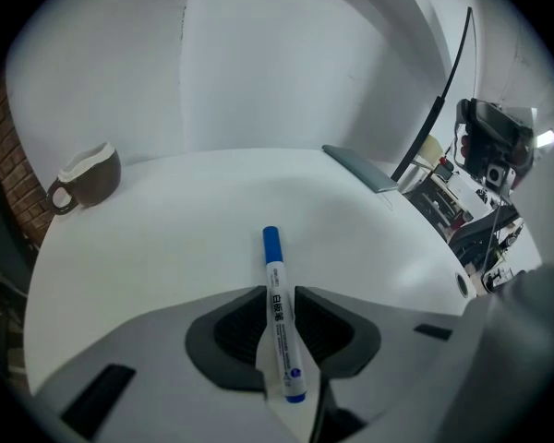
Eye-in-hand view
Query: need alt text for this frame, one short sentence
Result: Wrist camera view of gripper jaws around a white and blue marker over a white table.
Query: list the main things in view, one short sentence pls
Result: A white table with a blue-capped marker, a brown and white mug and a flat grey object, plus gripper jaws and some equipment off to the right.
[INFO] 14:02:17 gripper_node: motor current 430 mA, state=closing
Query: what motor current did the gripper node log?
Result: 430 mA
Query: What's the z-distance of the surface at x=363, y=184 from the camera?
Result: about 298 millimetres
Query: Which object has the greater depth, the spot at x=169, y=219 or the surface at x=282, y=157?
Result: the surface at x=282, y=157
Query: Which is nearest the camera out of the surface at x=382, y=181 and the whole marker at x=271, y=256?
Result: the whole marker at x=271, y=256
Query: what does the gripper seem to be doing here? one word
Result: Grasping
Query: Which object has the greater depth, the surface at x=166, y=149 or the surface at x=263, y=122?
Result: the surface at x=263, y=122
